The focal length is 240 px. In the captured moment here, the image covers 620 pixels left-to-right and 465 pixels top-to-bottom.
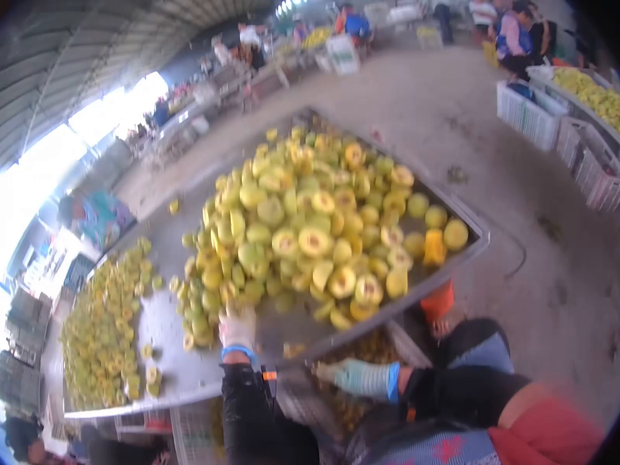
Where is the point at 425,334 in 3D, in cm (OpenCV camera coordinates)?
(43.9, 37.5, 76.1)

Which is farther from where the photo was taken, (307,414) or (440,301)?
(440,301)

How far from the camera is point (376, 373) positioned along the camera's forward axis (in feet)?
1.016

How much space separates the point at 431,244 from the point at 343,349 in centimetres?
55.4

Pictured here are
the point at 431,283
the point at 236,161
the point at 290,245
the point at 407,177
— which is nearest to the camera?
the point at 431,283

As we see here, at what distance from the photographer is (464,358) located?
286mm

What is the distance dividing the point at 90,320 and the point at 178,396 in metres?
0.765

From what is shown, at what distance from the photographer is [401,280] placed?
42.8 centimetres

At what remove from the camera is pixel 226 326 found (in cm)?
46.7

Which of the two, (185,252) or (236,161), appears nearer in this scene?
(185,252)

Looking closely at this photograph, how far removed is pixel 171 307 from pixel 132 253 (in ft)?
2.011

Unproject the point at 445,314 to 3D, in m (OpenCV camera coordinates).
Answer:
(0.529, 0.307, 0.772)

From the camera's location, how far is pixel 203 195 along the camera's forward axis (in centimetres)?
112.0

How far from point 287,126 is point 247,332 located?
1.039 m

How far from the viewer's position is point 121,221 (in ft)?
4.298

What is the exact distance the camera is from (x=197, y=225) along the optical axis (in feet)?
3.200

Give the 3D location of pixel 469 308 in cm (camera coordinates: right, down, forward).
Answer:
(63.6, 28.7, 75.6)

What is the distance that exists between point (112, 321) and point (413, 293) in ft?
3.945

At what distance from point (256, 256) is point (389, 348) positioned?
23.84 inches

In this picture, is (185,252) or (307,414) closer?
(307,414)

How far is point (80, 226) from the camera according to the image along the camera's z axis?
131.9cm

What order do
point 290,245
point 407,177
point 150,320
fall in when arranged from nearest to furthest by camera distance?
point 290,245, point 407,177, point 150,320

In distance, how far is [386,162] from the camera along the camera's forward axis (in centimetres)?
63.8
